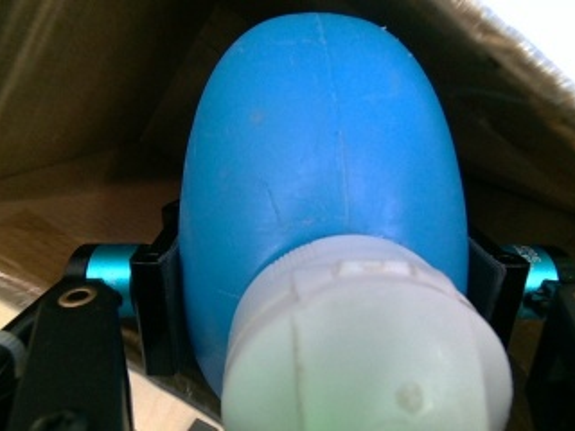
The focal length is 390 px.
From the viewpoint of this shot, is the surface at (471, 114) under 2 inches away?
No

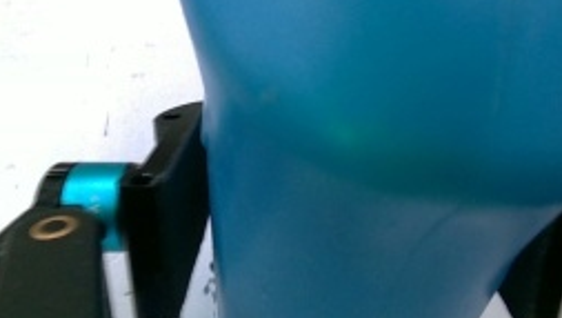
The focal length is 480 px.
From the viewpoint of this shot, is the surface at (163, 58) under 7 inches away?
No

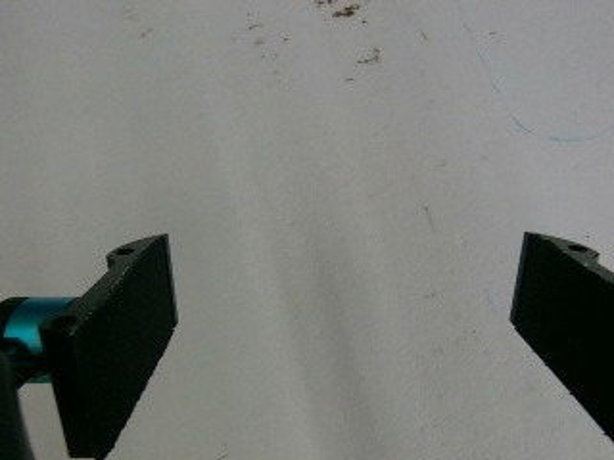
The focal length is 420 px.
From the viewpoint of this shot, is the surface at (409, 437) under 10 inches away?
Yes

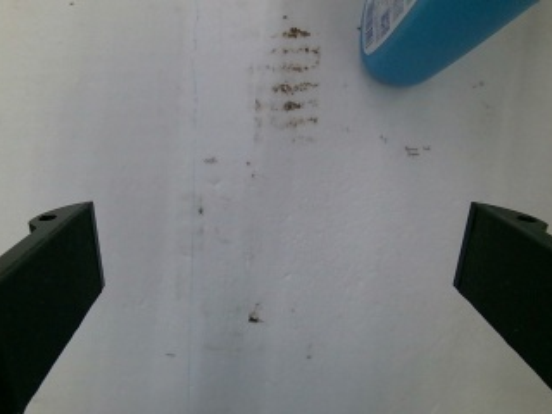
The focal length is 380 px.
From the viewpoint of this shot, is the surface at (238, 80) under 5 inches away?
No

